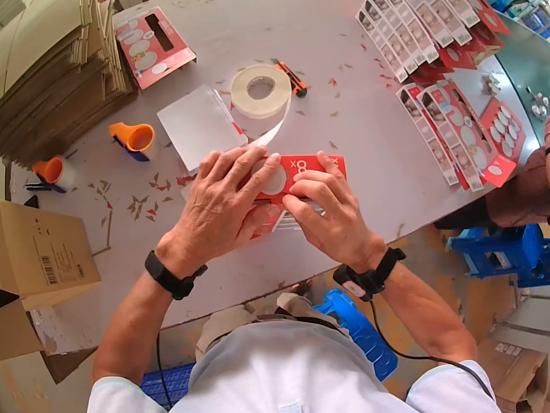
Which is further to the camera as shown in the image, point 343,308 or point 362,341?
point 343,308

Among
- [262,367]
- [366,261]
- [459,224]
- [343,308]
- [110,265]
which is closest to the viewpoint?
[262,367]

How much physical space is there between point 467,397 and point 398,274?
0.649 ft

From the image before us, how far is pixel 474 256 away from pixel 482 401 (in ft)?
5.287

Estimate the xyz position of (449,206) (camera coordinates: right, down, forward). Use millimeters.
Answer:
(566, -5, 713)

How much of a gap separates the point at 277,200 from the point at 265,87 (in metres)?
0.508

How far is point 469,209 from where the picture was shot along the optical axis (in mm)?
1530

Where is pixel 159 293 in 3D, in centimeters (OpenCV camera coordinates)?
(-14.4, 10.4, 28.5)

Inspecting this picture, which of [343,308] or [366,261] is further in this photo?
[343,308]

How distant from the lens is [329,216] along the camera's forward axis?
294 millimetres

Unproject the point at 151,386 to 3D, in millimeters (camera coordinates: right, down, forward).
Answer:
(-676, 920, 1004)

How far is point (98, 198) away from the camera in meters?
0.609

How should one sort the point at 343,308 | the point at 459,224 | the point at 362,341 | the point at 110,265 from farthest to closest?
the point at 459,224 > the point at 343,308 > the point at 362,341 > the point at 110,265

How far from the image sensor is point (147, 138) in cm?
62.1

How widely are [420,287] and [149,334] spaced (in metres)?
0.365

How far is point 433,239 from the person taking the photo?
1519 millimetres

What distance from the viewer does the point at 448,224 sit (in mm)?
1528

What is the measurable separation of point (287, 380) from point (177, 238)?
21.4cm

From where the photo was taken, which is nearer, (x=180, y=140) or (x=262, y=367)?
(x=262, y=367)

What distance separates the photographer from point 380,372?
2.674 feet

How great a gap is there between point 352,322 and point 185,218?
835mm

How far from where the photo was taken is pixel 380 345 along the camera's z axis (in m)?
0.804

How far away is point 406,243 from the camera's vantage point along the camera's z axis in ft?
4.973
